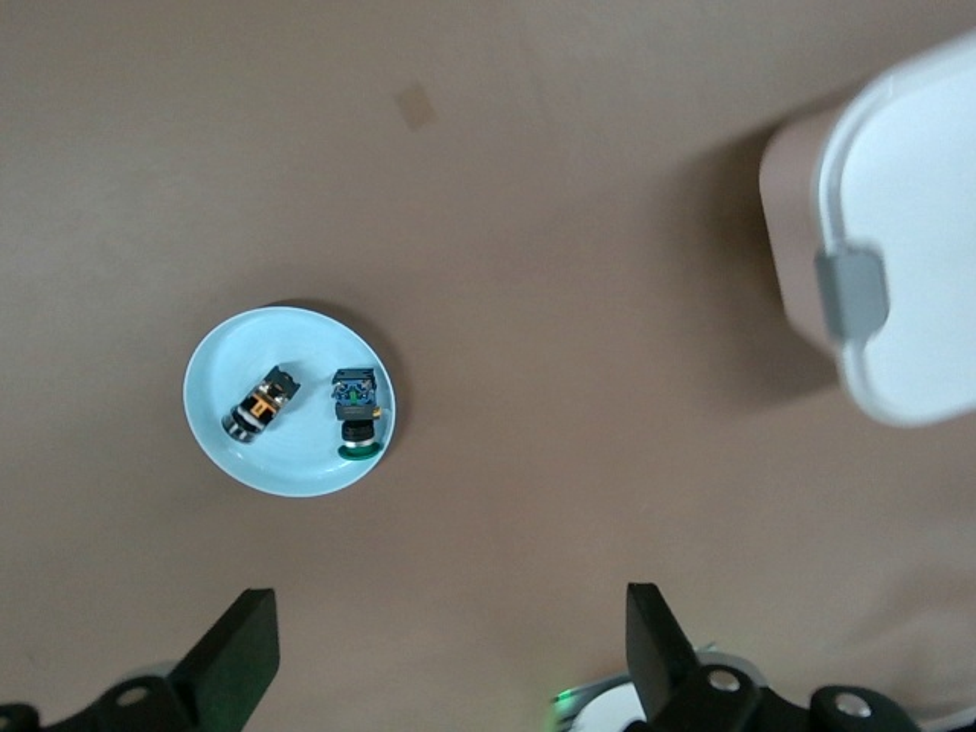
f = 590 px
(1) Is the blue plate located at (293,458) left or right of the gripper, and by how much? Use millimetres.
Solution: That's 180 millimetres left.
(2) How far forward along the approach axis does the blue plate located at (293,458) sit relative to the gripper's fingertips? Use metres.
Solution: Around 0.393 metres to go.
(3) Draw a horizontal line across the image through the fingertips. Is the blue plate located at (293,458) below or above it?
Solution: In the image, the blue plate located at (293,458) is above the fingertips.
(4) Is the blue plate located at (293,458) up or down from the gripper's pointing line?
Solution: It's down.
